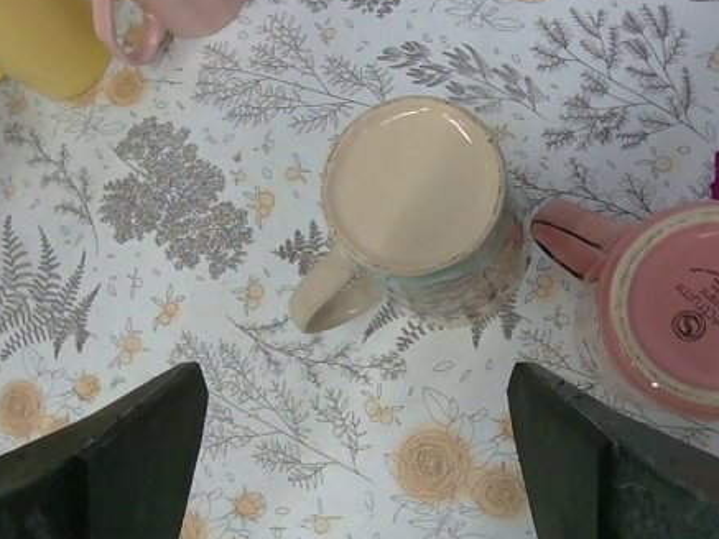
Viewing this photo on a small screen that starts at the top and scrolls down, which of the pink mug at (716, 309) or the cream mug at (415, 201) comes into view first?
(1) the cream mug
(2) the pink mug
1
With scissors working up from the picture's bottom, which of the cream mug at (415, 201) or the pink mug at (716, 309) do they reach first?
(1) the cream mug
(2) the pink mug
2
As the camera sees it, are both 'the gripper isn't left of the pink mug at (716, 309)' and 'the pink mug at (716, 309) isn't right of the gripper' true?
(1) no
(2) yes
1
